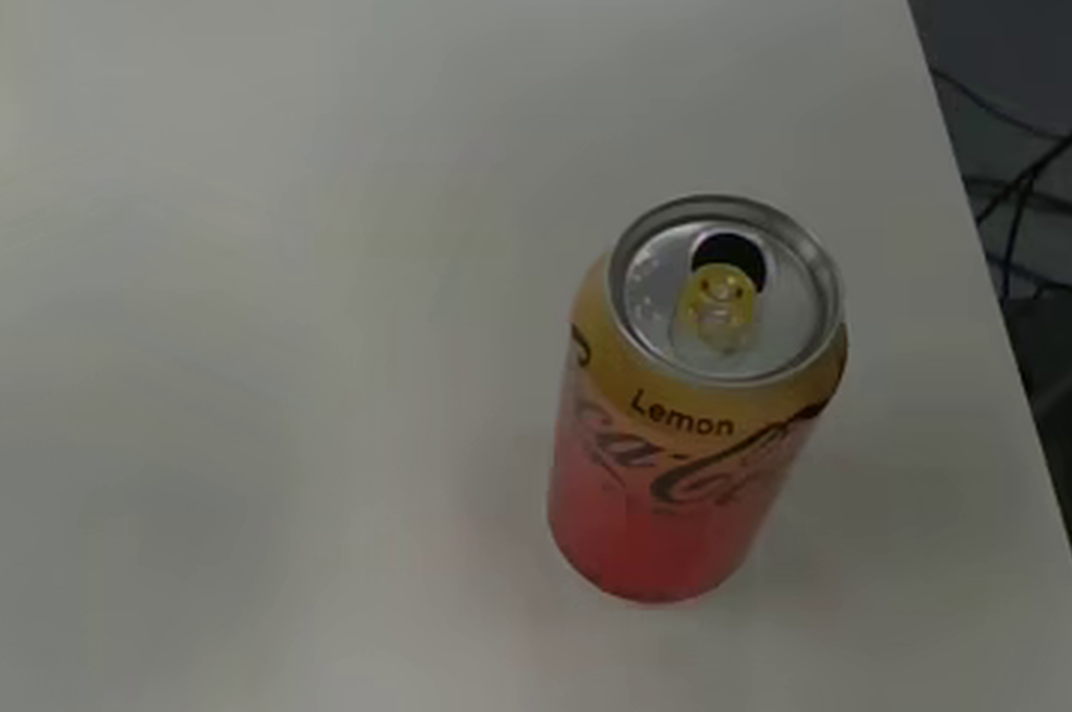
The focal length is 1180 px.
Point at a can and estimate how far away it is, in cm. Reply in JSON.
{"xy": [690, 378], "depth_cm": 26.2}
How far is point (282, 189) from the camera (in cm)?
44.0
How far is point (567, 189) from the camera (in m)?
0.438
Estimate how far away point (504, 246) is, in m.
0.427
